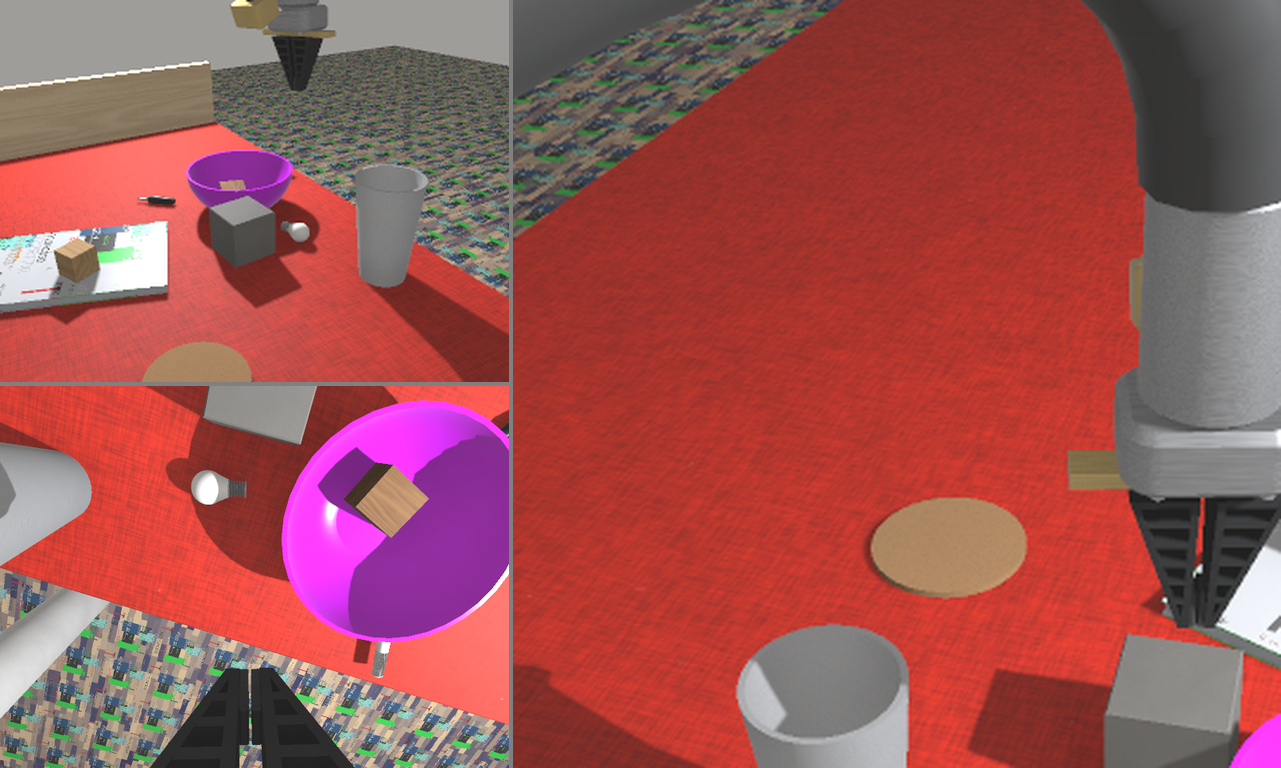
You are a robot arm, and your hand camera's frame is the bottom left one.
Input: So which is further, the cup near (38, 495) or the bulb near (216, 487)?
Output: The bulb
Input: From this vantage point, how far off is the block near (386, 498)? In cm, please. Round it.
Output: About 21 cm
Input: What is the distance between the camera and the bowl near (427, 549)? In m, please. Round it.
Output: About 0.25 m
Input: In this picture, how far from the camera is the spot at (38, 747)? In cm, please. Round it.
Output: About 136 cm
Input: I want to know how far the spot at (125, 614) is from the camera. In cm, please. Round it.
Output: About 115 cm
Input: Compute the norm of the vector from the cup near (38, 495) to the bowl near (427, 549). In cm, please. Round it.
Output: About 25 cm
